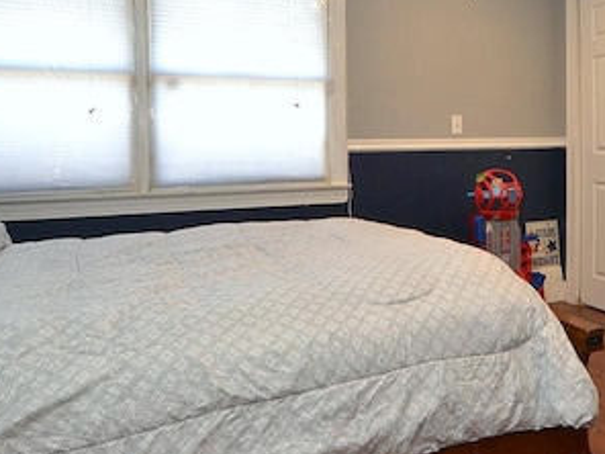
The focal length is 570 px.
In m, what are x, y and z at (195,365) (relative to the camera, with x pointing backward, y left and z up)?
(-1.31, 0.21, -0.28)

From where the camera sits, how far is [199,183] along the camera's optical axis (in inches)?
122

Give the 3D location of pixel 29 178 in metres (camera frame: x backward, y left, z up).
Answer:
(-2.93, 1.22, 0.25)

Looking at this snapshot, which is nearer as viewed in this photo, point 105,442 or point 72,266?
point 105,442

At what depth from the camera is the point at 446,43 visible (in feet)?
10.9

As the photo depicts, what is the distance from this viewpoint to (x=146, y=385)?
1280 millimetres

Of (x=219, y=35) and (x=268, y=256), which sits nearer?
(x=268, y=256)

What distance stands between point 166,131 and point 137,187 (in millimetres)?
306

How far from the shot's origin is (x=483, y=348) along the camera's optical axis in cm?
148

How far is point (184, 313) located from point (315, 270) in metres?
0.39

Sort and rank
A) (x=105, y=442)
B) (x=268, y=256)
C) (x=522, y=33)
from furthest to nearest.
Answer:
(x=522, y=33), (x=268, y=256), (x=105, y=442)

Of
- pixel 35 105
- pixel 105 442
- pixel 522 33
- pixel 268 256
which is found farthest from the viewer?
pixel 522 33

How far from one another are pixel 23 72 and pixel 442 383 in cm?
242

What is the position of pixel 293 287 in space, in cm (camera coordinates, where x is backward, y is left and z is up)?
(-152, 1, -15)

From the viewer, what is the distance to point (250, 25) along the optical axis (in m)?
3.06

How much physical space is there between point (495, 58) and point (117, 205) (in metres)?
2.36

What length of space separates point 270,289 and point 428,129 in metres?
2.18

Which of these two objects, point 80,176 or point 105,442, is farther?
point 80,176

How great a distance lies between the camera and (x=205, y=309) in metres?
1.41

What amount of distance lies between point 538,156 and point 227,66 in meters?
2.07

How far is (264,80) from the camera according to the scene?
311 centimetres

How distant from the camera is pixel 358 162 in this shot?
130 inches

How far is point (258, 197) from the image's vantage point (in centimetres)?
318
